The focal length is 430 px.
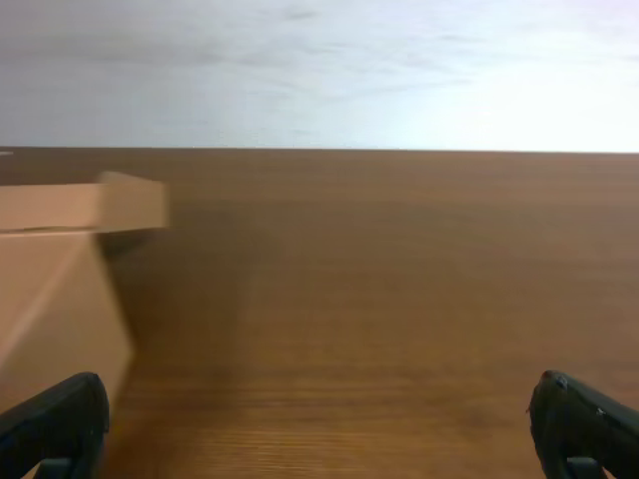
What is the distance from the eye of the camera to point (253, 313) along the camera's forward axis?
0.34 m

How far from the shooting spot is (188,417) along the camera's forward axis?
0.861ft

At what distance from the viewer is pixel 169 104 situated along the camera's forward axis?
59.3 cm

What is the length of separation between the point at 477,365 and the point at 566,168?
1.255 ft

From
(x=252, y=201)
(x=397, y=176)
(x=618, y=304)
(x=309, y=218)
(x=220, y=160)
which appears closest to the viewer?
(x=618, y=304)

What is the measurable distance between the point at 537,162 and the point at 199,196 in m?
0.43

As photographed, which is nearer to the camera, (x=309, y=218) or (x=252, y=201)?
(x=309, y=218)

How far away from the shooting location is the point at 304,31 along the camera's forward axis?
53.2 centimetres

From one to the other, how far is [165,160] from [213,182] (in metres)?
0.11

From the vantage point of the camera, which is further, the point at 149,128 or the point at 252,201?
the point at 149,128

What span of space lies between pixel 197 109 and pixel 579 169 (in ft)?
1.68

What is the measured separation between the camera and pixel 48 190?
0.37m

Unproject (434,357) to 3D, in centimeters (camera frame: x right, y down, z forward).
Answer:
(8.0, 8.2, 29.9)

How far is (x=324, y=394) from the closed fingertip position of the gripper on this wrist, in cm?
19.1

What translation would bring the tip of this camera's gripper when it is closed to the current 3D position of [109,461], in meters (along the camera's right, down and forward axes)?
(-0.117, 0.089, 0.144)

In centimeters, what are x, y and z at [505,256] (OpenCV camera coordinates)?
(17.2, 1.5, 39.8)

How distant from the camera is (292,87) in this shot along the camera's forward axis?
57.2 cm

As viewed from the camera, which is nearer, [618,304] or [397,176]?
[618,304]

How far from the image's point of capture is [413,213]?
46.1 cm

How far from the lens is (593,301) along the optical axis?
34.5 cm

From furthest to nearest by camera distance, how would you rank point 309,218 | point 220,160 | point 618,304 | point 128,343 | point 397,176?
1. point 220,160
2. point 397,176
3. point 309,218
4. point 618,304
5. point 128,343

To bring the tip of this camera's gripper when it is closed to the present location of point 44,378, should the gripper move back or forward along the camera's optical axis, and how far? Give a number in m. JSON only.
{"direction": "forward", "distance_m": 0.104}

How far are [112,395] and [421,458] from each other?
0.19 metres

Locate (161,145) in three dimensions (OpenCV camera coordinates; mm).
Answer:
(-228, -136, 626)

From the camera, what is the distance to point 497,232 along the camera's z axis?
43.0 centimetres

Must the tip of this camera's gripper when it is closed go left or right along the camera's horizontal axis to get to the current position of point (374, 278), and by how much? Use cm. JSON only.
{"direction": "right", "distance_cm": 4.7}

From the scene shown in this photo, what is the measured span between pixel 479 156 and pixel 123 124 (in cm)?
49.9
